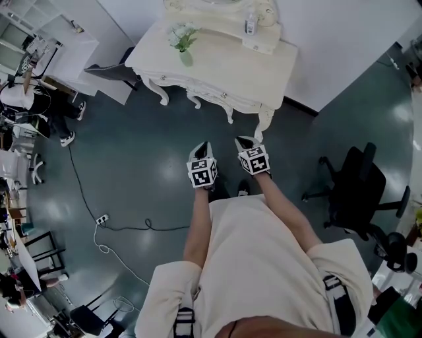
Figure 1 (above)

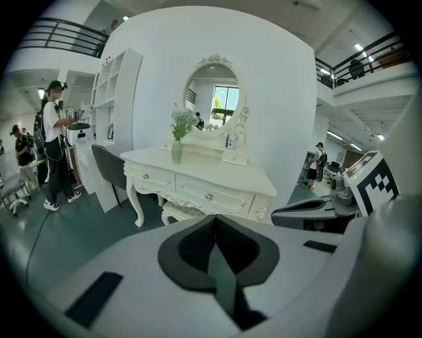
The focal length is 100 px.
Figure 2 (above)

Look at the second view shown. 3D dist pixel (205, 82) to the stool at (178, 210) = 106.5 centimetres
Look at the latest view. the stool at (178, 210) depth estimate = 66.4 centimetres
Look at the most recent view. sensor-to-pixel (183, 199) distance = 54.5 centimetres
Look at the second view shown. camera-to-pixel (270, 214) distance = 92.6 centimetres
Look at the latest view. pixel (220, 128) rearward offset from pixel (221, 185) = 32.4 centimetres
